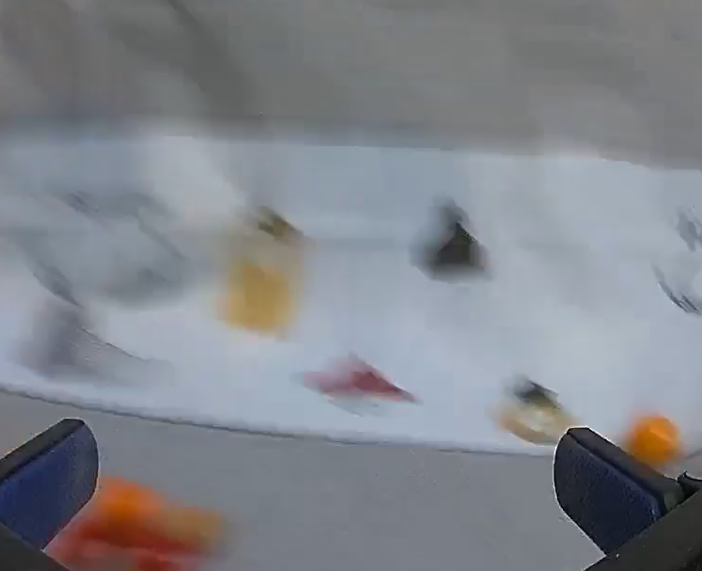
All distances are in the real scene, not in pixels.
Pixel (314, 330) and pixel (568, 309) are 8.7 inches apart.
Pixel (42, 55) and pixel (30, 222) are 6.3 inches apart.
Pixel (44, 331) and pixel (246, 528) are 11.2 inches apart.
Out of pixel (340, 488) and pixel (30, 222), closest to the camera is pixel (340, 488).
Between pixel (246, 528) and pixel (44, 331), the object deeper in the scene is pixel (44, 331).
Pixel (42, 55) is at a depth of 23.6 inches.
Pixel (568, 309) has a depth from the camera of 23.4 inches.
